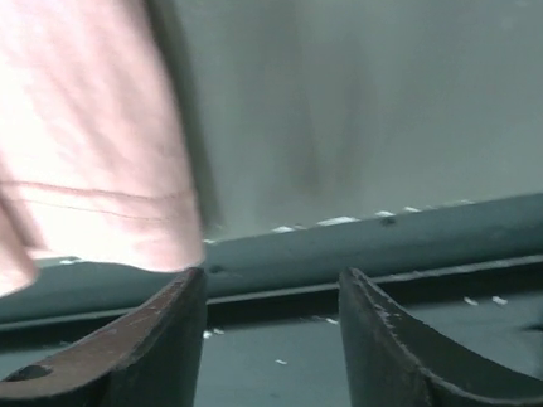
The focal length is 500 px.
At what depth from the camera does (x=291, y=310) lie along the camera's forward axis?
0.19 m

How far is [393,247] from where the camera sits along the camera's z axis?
186 millimetres

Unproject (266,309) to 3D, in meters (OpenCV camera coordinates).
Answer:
(-0.002, 0.042, 0.197)

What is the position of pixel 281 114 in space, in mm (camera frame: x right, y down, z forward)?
(3, -27, 149)

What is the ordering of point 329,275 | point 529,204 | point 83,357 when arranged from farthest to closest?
point 329,275, point 529,204, point 83,357

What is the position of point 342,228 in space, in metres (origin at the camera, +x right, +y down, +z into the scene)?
(0.027, 0.010, 0.186)

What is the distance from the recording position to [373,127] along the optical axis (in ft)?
0.48

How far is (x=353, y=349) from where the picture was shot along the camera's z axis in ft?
0.40

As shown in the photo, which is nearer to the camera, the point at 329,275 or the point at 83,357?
the point at 83,357

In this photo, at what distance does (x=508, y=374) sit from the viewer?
72 mm

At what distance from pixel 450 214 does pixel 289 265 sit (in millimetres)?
64

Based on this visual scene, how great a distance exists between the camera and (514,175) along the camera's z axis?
148 millimetres

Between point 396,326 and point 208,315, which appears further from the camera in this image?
point 208,315

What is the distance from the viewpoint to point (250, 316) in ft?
0.65

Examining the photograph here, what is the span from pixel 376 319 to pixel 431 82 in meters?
0.07

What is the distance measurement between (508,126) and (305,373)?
0.399 feet

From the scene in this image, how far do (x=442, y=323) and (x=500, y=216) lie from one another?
0.145 ft

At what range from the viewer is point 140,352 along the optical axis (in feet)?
0.27

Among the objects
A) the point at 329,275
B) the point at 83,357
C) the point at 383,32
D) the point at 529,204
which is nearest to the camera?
the point at 83,357

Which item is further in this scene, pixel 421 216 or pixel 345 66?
pixel 421 216

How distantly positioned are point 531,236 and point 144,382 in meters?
0.15

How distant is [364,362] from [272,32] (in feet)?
0.29

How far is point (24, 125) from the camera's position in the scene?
0.506 ft
